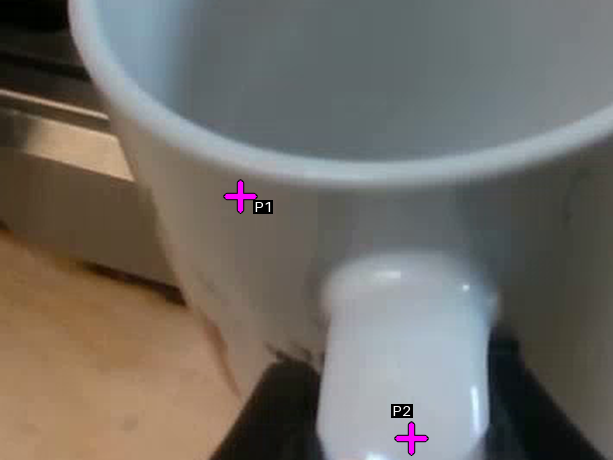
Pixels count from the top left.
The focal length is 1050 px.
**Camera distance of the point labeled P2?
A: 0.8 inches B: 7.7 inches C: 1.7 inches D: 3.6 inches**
D: 3.6 inches

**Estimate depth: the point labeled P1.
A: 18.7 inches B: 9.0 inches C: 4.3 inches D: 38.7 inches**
C: 4.3 inches

